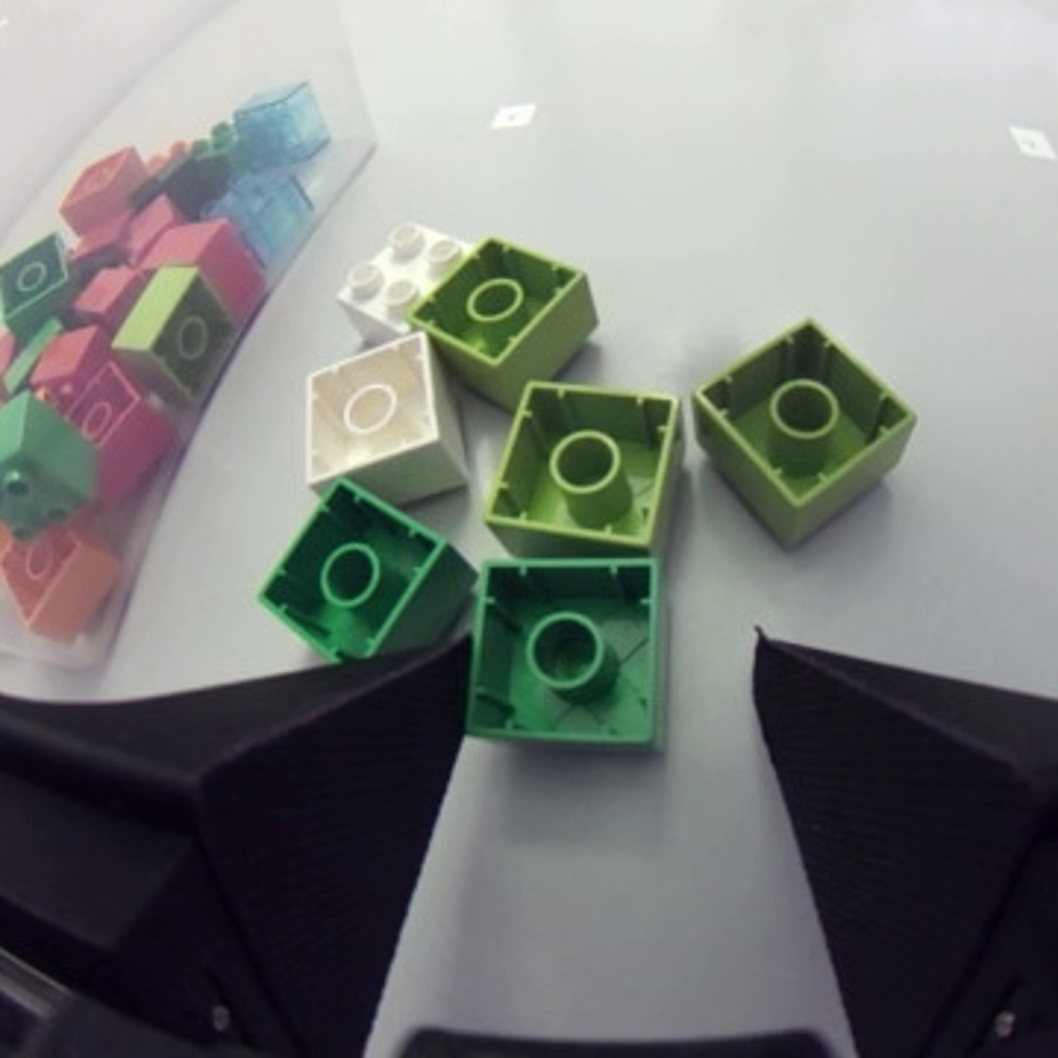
Input: Check whether the green brick near (506, 318) measures more than 0.02 meters from side to side. True or false?
Output: true
